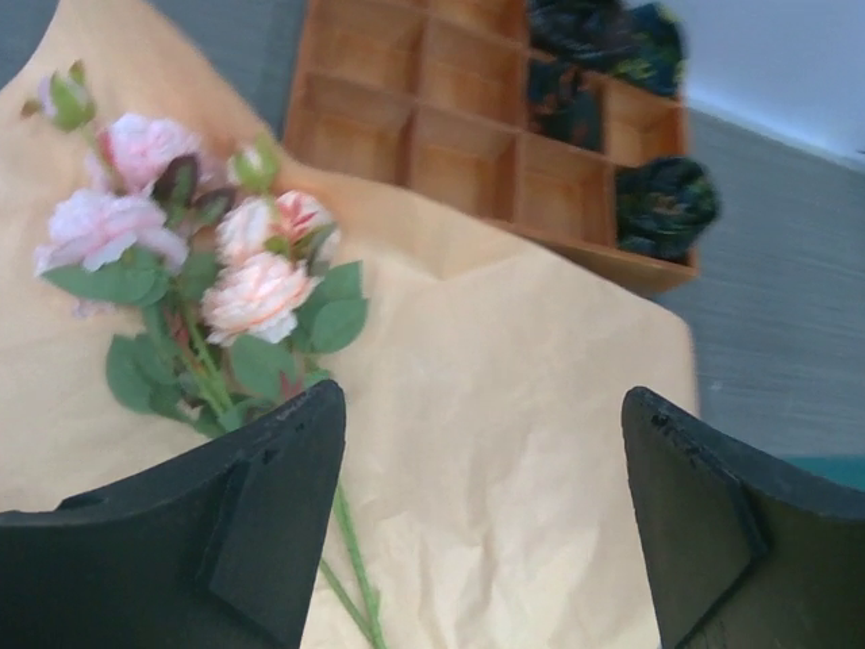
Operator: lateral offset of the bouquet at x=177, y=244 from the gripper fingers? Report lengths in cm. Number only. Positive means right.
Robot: -17.8
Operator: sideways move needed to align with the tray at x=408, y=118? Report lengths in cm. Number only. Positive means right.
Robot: -5.9
